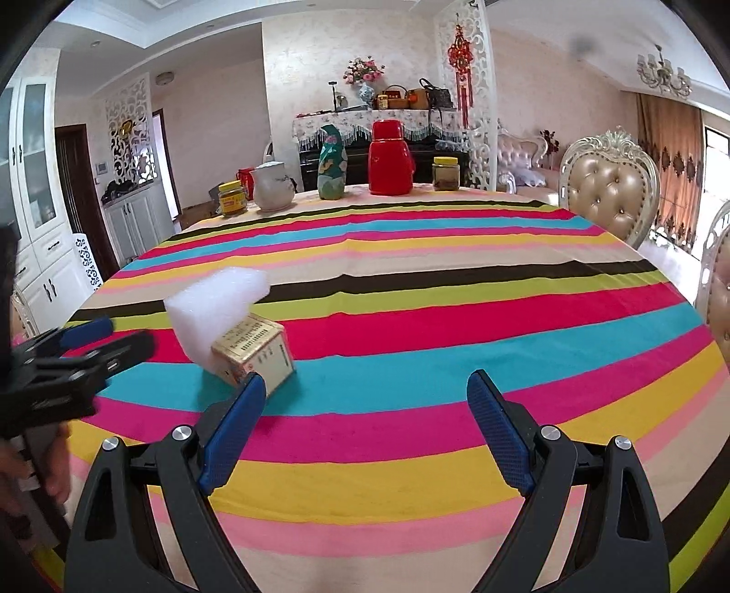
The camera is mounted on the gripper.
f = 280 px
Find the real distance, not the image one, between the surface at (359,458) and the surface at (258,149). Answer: 406.2 centimeters
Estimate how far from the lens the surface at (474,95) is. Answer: 184.1 centimeters
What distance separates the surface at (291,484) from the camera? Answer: 15.3 centimeters
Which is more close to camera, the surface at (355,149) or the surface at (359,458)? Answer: the surface at (359,458)
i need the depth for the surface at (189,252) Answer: 55.3 centimeters
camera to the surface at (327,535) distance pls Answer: 12.3 centimeters
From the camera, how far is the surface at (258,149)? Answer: 325.2 centimeters
